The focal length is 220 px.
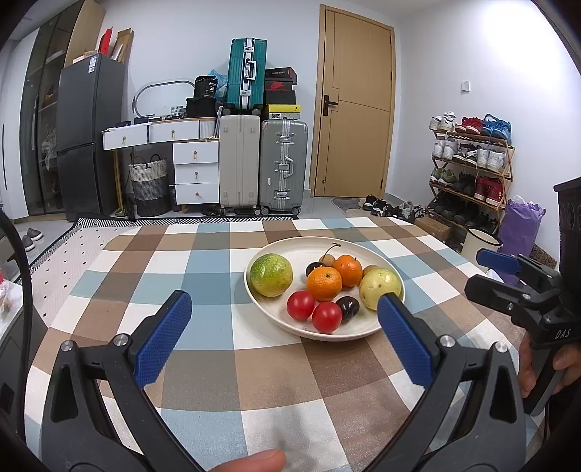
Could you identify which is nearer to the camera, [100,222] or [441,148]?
[441,148]

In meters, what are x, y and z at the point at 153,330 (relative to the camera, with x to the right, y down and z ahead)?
(-0.050, 0.040, 0.068)

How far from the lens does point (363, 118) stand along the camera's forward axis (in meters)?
2.06

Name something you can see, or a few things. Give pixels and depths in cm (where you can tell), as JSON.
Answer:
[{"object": "cream plate", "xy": [291, 251], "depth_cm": 33.6}, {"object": "checked table", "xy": [225, 363], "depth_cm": 16.8}, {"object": "shoe rack", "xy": [472, 171]}]

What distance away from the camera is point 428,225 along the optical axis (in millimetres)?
1348

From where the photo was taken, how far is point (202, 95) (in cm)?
135.5

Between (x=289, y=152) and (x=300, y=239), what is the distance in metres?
1.37

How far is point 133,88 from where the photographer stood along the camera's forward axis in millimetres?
1471

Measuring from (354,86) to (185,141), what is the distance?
1732 millimetres

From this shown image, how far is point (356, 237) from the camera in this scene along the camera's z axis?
0.43 m

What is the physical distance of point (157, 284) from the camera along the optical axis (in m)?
0.26

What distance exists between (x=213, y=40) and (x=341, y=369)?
2353 millimetres

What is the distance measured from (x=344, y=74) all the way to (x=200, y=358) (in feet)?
8.06

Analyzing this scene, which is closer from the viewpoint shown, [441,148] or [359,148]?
[441,148]

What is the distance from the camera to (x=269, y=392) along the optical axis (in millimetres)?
145

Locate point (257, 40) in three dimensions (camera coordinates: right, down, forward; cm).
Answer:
(-20.2, -141.1, 124.4)

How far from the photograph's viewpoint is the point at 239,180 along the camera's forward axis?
1.64m

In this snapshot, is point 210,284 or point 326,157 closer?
point 210,284
